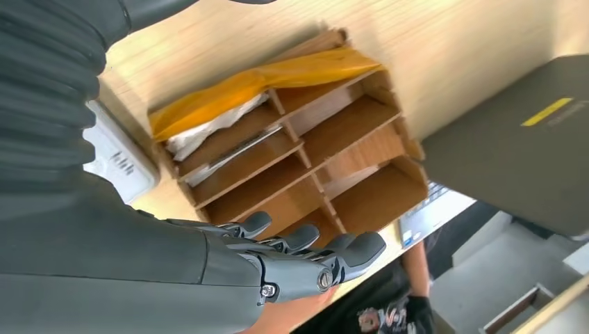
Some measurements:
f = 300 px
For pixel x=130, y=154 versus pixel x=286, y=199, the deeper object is pixel x=286, y=199.
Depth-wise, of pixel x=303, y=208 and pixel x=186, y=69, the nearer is pixel x=186, y=69.
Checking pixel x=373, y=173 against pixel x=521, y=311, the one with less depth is pixel x=373, y=173.
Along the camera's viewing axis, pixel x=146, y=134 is 11.2 inches out.
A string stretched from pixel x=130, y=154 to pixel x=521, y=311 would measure 110.6 inches.
